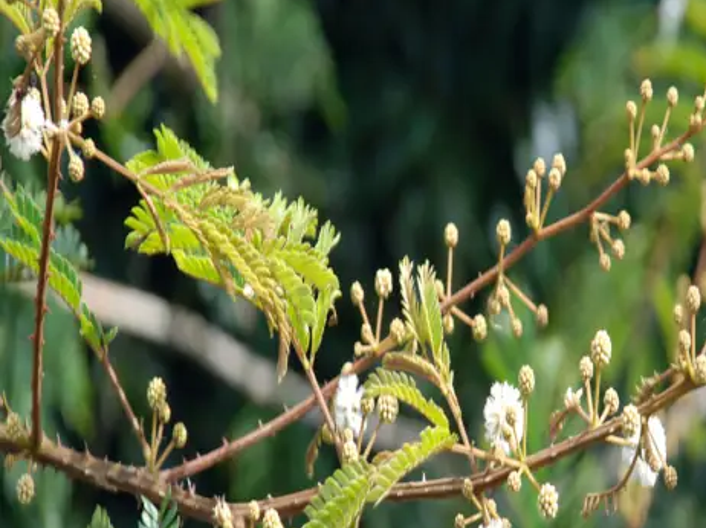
how far apart the green leaflet near (237, 241) and the spot at pixel (43, 115)
Reply in plain English.
=> Around 0.043 meters, point to point.
From the camera, how far is the green leaflet near (237, 241)? Reply in plain English.
=> About 0.490 meters from the camera.
Where along the depth axis is the spot at pixel (60, 28), counting from the camera? Reply in plain English.
=> Estimated at 0.454 meters.
What distance is the spot at pixel (505, 435) from the camera at? Reply in plain English.
=> 0.485 meters or so.
